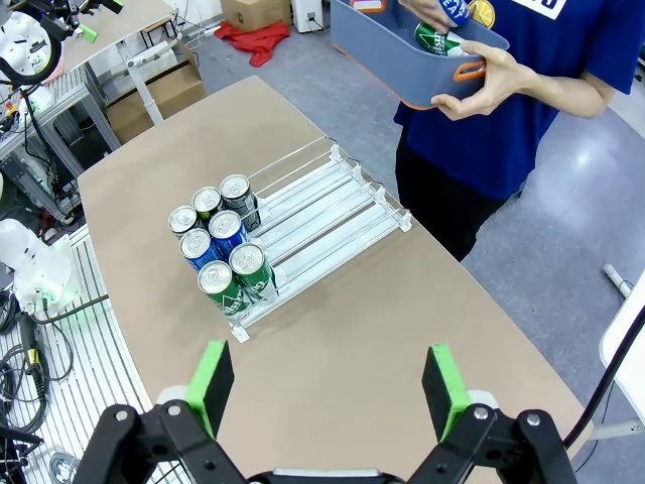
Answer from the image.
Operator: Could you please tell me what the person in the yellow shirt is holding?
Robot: The shirt is blue; they're holding a bin with cans.
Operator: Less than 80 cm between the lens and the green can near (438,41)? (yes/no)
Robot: Yes
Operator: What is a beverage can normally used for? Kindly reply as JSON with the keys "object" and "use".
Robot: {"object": "beverage can", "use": "holding a drink"}
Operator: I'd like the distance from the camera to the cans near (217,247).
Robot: Somewhere near 55.1 cm.
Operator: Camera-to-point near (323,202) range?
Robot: I'd say 71.5 cm.
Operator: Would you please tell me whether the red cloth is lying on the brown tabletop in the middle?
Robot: No, it's on the floor.
